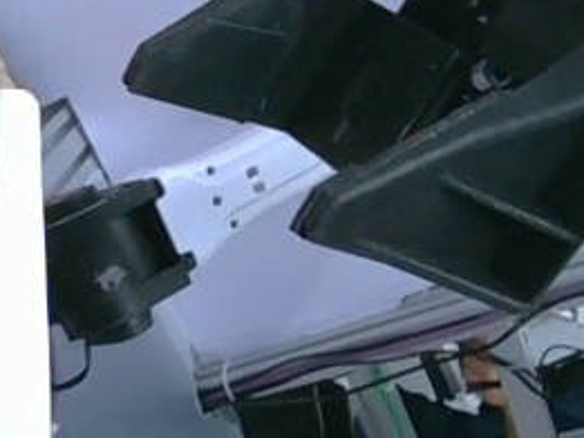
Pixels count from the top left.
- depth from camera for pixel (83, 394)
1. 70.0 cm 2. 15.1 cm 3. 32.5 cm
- 1
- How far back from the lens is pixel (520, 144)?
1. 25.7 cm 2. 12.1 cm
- 1
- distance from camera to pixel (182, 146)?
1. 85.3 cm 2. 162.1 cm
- 1
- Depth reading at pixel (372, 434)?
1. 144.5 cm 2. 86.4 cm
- 1
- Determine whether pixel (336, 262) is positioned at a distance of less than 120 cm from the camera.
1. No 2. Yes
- 2
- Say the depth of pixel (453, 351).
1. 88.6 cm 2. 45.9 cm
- 1
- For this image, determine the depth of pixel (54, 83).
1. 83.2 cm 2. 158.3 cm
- 1
